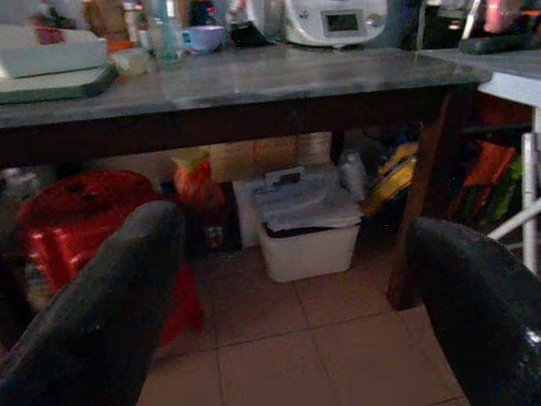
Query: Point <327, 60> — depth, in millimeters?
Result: about 813 mm
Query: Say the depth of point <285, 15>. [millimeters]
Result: about 1050 mm
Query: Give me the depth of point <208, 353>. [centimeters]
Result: about 99.4 cm
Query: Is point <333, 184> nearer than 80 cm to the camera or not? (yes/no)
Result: no
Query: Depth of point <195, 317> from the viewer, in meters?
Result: about 1.040 m
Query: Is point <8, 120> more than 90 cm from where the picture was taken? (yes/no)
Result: no
